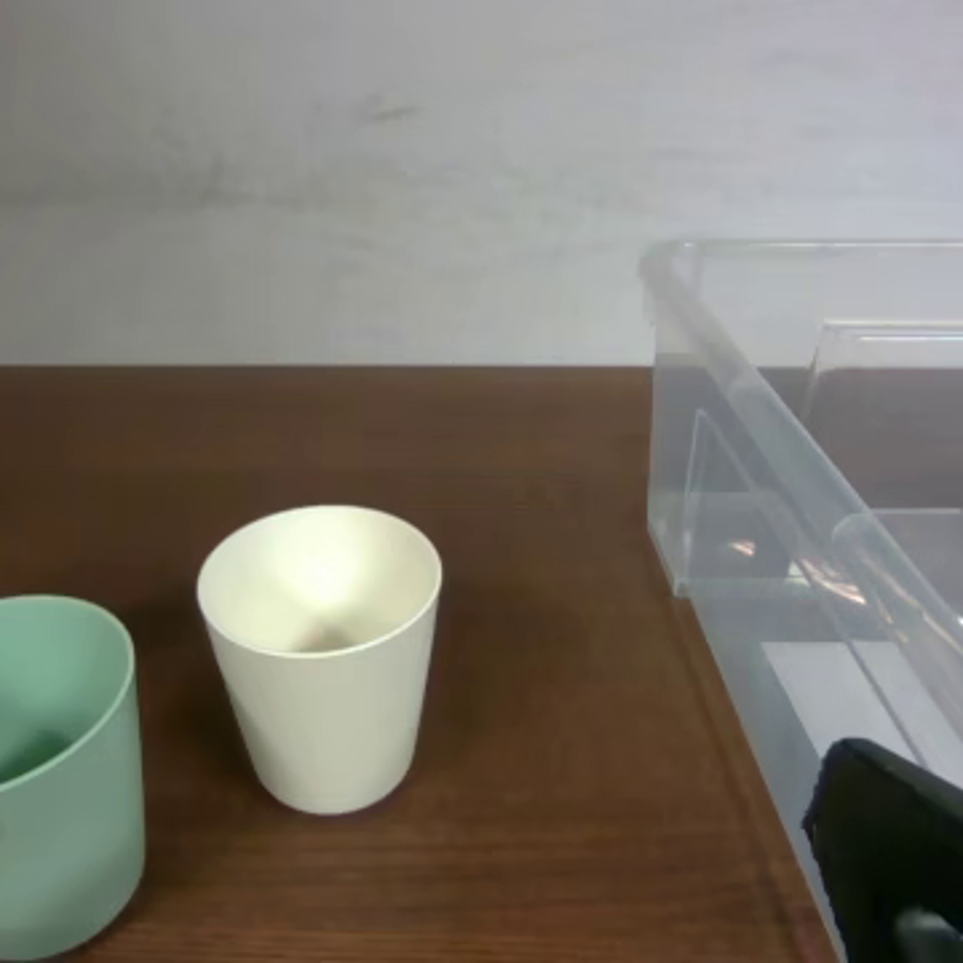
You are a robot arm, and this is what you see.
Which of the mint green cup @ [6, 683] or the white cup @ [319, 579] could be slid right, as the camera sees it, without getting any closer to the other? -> the white cup
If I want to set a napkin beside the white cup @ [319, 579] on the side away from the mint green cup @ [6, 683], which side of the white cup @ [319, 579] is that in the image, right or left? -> right
